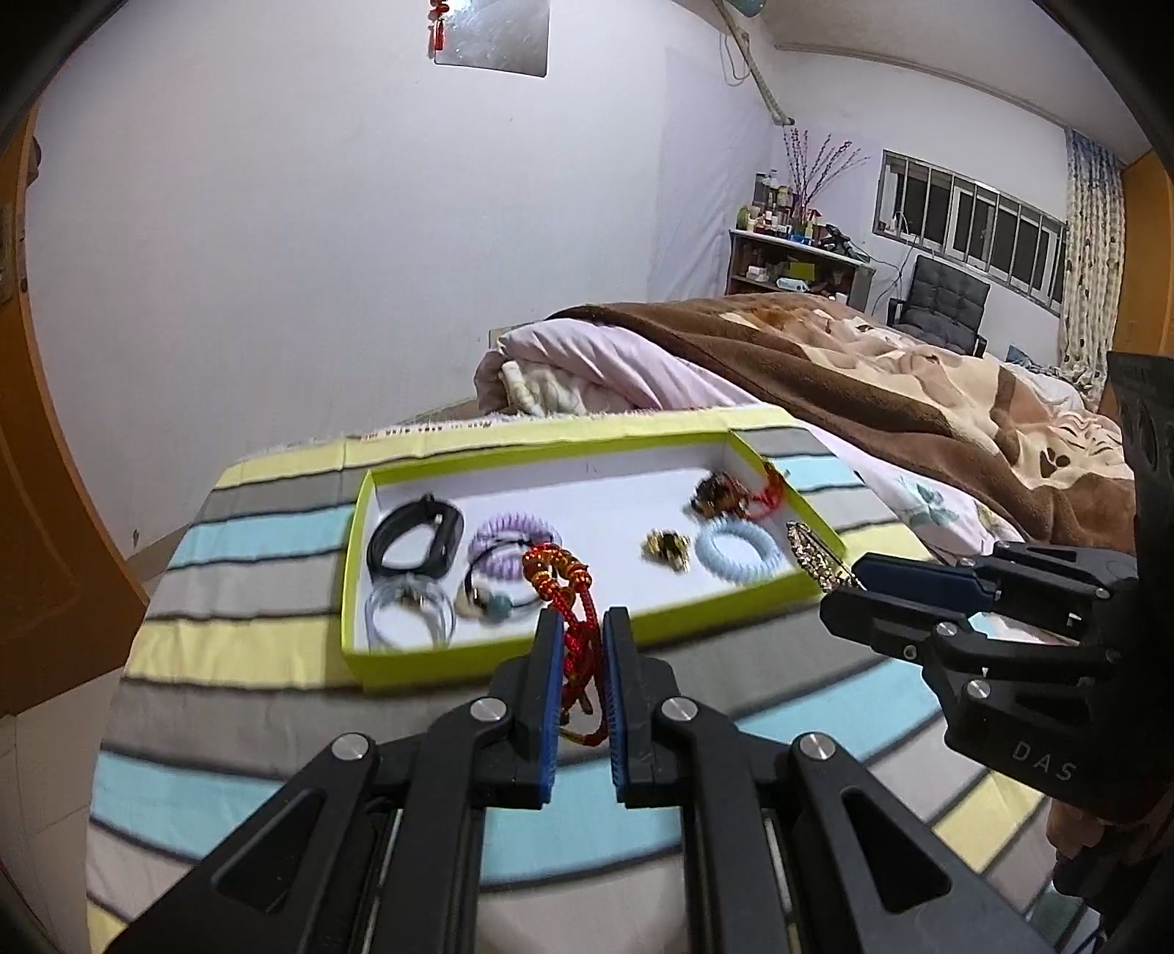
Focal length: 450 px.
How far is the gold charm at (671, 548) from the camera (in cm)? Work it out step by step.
True size ≈ 2.8 cm
Edge pixels: (648, 535), (688, 558)
Apparent size = √((688 − 648)² + (558 − 535)²) = 46 px
Depth = focal length × true size ÷ apparent size = 450 × 2.8 ÷ 46 = 27.4 cm
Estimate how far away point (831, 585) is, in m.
0.147
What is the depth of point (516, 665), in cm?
9.6
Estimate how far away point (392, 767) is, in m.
0.065
